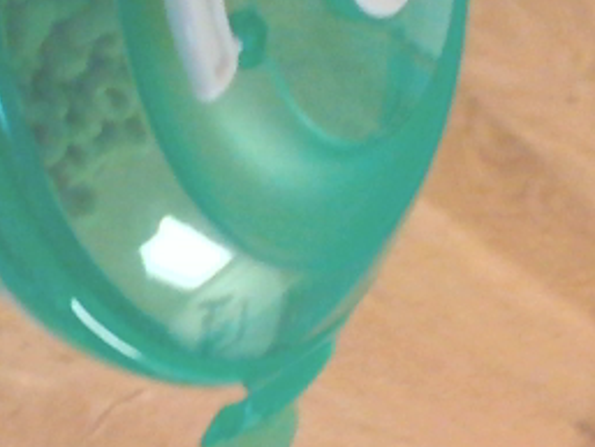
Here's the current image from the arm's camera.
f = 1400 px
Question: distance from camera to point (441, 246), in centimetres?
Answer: 52.2 cm

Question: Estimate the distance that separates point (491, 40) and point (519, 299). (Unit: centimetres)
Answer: 10.7 cm

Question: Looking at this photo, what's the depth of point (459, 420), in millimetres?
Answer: 545 mm

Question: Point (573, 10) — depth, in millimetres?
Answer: 623 mm

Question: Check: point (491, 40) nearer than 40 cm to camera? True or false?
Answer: false

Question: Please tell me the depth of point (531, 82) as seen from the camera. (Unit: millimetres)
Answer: 588 mm

